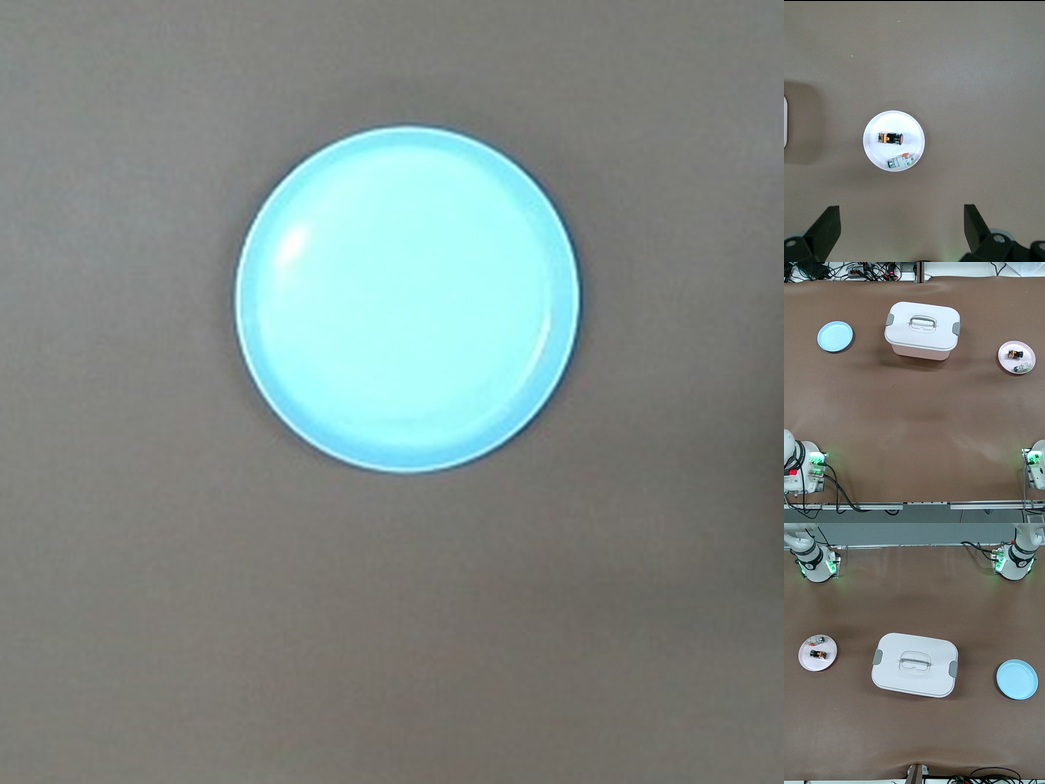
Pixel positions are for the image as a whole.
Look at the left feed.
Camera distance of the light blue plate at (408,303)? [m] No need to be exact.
Close to 0.63 m.

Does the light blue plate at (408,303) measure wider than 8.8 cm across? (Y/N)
Y

